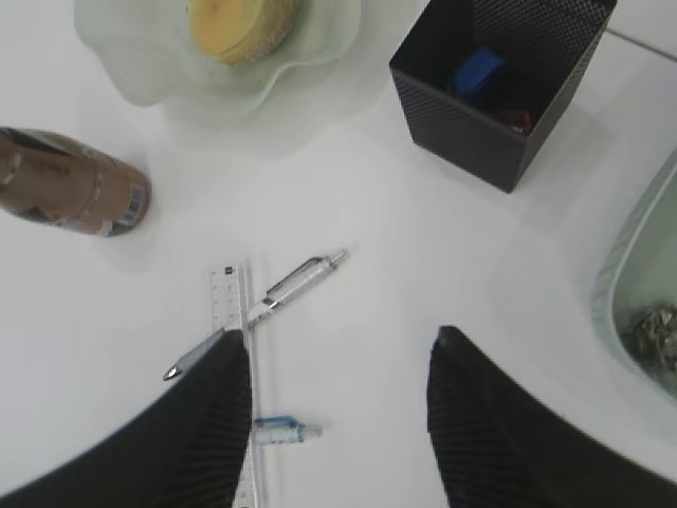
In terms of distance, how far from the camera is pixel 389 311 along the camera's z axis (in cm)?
32.7

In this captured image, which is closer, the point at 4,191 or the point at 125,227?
the point at 4,191

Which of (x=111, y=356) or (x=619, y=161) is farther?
(x=111, y=356)

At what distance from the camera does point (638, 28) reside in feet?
1.05

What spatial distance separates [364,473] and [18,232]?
31.5 centimetres

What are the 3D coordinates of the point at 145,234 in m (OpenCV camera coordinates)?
(-0.141, 0.000, 0.378)

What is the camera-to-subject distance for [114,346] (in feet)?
1.21

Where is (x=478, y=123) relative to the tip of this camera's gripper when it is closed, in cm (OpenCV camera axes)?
(6.3, -7.5, 11.2)

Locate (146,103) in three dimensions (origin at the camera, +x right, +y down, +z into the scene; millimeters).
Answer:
(-125, -84, 336)

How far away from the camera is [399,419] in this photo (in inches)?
12.41

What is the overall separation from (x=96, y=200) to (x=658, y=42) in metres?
0.36

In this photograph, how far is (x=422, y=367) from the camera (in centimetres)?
31.6

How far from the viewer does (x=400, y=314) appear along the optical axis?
325mm

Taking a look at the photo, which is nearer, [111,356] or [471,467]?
[471,467]

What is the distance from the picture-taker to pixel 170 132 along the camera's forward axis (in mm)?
387

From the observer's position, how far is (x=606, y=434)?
28.8cm

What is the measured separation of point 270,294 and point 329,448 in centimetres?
10.2

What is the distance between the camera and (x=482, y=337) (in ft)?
1.02

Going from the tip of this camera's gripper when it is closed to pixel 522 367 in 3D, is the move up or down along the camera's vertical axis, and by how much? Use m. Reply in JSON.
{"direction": "down", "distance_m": 0.052}

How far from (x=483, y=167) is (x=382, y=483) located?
19.6cm

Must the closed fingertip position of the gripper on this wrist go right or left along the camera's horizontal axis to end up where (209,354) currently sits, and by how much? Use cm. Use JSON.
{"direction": "left", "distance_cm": 2.5}

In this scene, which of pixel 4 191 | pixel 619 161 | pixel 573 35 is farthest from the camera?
pixel 619 161

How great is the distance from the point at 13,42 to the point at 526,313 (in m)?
0.46

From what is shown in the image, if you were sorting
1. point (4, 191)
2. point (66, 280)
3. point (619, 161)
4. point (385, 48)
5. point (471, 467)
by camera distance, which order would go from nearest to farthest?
point (471, 467)
point (4, 191)
point (619, 161)
point (385, 48)
point (66, 280)

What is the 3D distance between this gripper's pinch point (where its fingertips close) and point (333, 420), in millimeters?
223

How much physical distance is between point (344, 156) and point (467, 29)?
10.8cm

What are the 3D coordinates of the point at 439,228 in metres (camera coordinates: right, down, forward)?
(0.063, -0.004, 0.328)
